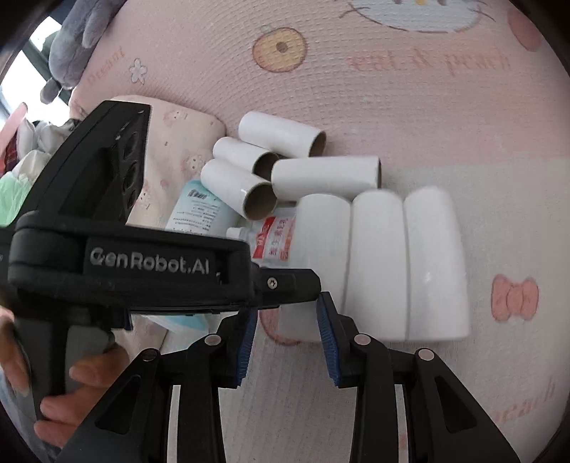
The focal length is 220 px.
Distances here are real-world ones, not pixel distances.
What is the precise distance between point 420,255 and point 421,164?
12.3cm

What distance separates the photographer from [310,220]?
155mm

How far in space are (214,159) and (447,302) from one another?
0.270 m

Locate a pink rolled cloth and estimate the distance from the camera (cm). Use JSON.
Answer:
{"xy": [171, 157], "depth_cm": 25.6}

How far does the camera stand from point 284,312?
0.144 metres

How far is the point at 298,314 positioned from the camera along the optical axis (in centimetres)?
13.8

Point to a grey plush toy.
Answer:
(75, 39)

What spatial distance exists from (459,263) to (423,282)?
0.094 ft

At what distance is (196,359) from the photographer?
0.213ft

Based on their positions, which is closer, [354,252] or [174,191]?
[354,252]

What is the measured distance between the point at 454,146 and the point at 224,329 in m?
0.256

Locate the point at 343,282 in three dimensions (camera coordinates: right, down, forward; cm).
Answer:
(3.7, 2.7, 13.4)

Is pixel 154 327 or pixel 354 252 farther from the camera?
pixel 154 327

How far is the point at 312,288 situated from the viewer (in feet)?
0.375

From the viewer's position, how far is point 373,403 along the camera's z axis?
1.80 inches

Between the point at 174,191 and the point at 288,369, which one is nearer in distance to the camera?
the point at 288,369

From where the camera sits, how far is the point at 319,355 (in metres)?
0.153

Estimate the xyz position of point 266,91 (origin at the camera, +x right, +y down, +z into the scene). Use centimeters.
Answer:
(-2.4, -18.7, 23.0)

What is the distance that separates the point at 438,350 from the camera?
0.368 feet
